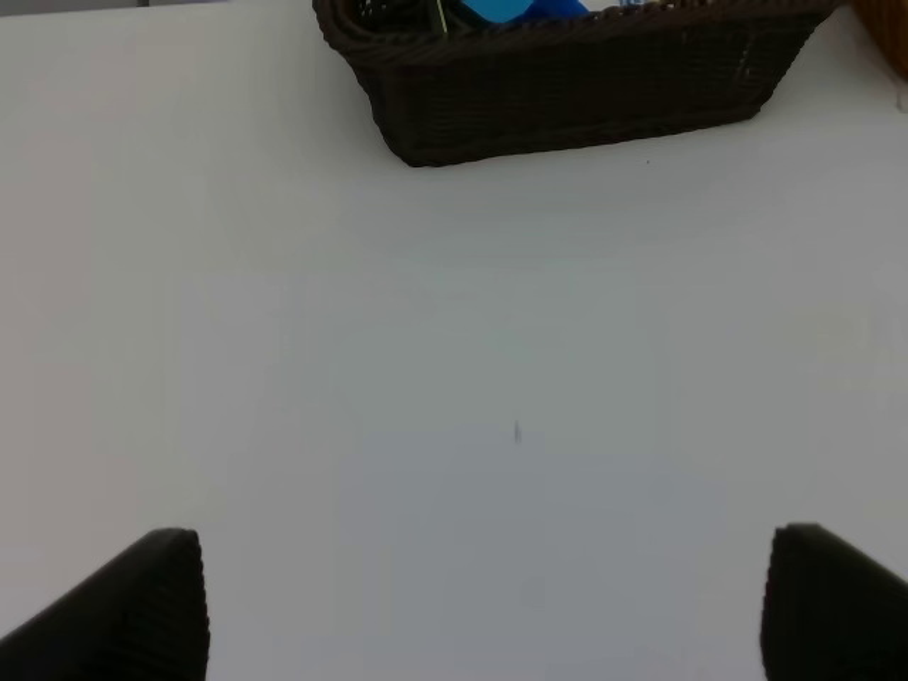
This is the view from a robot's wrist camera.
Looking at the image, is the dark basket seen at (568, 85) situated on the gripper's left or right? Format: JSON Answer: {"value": "right"}
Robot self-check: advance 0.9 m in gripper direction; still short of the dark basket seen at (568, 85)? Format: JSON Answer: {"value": false}
